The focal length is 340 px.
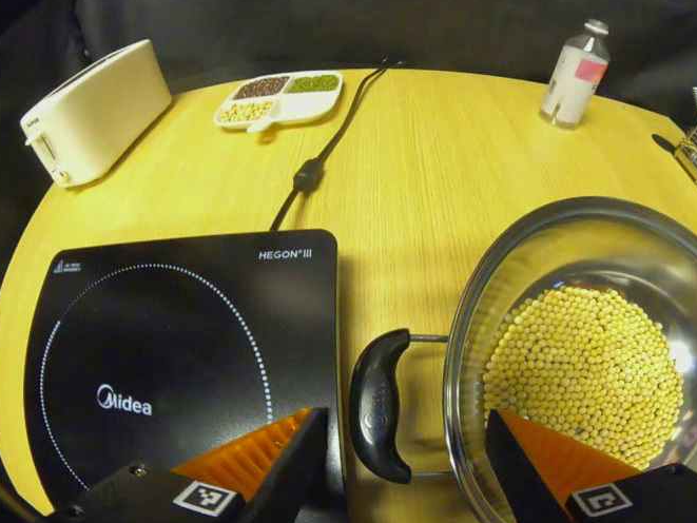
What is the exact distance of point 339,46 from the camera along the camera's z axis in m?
0.426

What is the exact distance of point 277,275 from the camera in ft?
0.583

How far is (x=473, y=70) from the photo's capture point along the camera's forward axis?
41.7cm

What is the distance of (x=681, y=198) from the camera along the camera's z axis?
254 mm

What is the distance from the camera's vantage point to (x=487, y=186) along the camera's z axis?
0.272 meters

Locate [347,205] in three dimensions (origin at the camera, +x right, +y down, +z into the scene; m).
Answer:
(-0.002, -0.052, 0.270)

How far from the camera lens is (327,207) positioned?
0.887 feet

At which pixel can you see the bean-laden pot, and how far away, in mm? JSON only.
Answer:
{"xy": [605, 355], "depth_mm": 169}

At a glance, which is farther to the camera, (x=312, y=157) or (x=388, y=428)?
(x=312, y=157)

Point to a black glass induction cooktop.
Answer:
[174,355]

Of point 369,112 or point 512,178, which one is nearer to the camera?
point 512,178

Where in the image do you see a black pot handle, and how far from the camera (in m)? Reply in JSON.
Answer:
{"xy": [379, 405], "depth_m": 0.124}

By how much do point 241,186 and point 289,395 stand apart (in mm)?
226

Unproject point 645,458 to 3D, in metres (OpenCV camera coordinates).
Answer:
(0.192, 0.152, 0.121)

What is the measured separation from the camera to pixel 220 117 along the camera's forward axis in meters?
0.353

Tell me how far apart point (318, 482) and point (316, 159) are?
273 mm

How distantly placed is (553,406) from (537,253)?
10.9cm

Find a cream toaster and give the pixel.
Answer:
(95,113)

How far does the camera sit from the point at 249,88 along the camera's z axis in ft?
1.283

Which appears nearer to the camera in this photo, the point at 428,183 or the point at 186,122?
the point at 428,183

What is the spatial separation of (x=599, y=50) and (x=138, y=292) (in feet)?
1.607
